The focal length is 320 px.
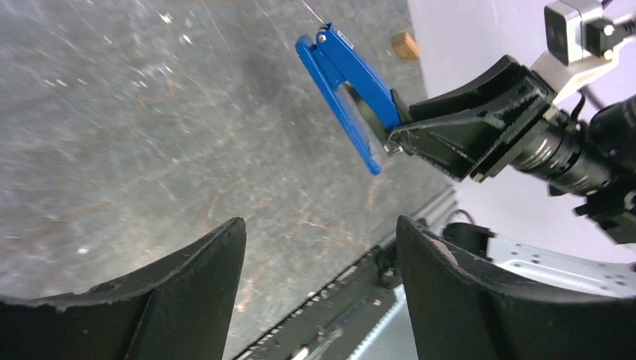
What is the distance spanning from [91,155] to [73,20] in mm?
110

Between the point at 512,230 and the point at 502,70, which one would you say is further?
the point at 512,230

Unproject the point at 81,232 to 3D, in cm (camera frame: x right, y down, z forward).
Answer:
(-18.9, 4.1, 25.1)

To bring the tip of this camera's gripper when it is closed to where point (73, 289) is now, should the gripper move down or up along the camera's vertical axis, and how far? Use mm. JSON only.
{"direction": "down", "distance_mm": 64}

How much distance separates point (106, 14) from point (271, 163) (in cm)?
21.3

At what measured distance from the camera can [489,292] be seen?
0.213ft

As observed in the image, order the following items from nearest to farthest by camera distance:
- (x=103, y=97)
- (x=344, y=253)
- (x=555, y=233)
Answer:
(x=103, y=97), (x=344, y=253), (x=555, y=233)

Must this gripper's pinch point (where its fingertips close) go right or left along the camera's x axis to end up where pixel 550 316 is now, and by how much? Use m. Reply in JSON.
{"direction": "right", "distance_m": 0.036}

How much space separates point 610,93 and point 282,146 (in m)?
0.629

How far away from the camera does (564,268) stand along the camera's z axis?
0.459 m

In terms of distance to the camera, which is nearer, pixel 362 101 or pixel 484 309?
pixel 484 309

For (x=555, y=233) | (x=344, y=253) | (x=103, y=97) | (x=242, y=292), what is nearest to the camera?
(x=103, y=97)

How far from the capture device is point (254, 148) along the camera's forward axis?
383mm

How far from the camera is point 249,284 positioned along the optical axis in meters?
0.360

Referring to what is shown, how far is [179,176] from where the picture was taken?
0.313m

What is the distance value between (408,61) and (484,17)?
185 millimetres

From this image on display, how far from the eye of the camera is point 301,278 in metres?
0.418

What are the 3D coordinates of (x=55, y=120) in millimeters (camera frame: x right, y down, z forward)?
(-205, -46, 246)

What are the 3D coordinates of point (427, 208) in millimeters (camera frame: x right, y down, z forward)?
(230, 62, 714)

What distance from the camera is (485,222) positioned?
0.815 meters

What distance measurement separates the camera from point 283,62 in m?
0.429

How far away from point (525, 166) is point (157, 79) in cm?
35.2

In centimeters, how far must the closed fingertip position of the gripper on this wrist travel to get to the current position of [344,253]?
35.2

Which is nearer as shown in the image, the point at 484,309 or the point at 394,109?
the point at 484,309

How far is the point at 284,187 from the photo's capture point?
1.348ft

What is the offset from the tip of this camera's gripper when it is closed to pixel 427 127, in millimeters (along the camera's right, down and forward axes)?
(94, -66, 139)

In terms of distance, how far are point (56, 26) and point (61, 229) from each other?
6.24 inches
